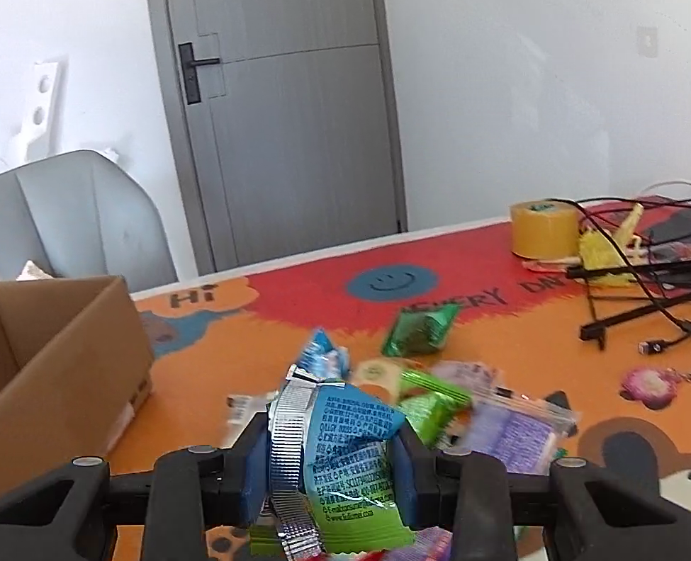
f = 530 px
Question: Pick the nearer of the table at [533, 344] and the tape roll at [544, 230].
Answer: table

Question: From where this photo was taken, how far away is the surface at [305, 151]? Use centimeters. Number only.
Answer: 198.3

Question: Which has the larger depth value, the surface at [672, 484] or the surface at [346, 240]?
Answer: surface at [346, 240]

